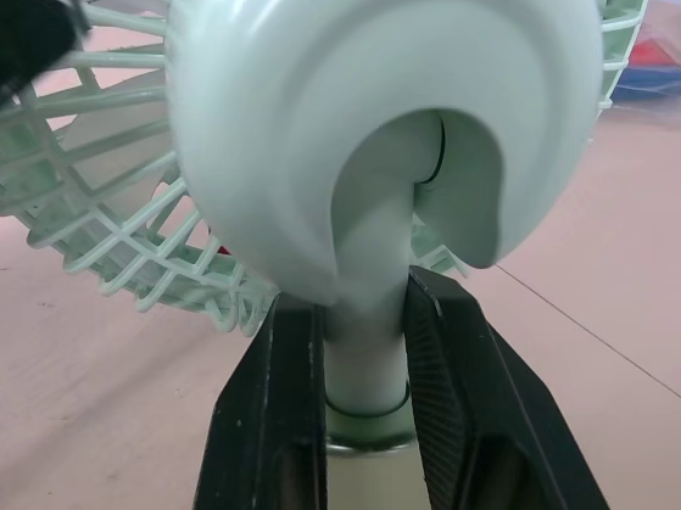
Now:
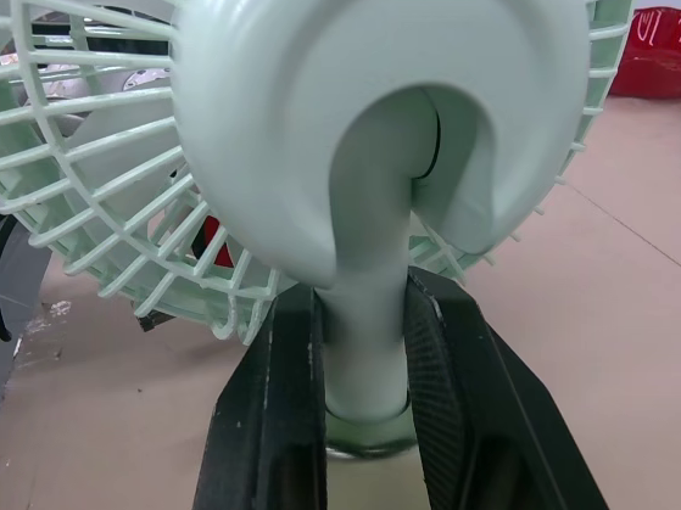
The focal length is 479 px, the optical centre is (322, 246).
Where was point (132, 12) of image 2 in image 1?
moved
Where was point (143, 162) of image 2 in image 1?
moved
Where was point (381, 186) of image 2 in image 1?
moved
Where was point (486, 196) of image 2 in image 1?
moved
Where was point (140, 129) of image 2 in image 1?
moved
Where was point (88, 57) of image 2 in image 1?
moved
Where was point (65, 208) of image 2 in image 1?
moved
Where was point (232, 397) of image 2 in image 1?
on the gripper
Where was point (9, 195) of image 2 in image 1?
moved
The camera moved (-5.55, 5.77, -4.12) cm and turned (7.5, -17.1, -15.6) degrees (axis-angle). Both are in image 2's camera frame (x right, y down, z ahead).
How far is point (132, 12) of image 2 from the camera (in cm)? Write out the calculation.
In image 1: it moved, so can't triangulate
Estimated depth ≈ 7.2 cm
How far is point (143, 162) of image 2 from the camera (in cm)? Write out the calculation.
In image 1: it moved, so can't triangulate
Estimated depth ≈ 8.3 cm
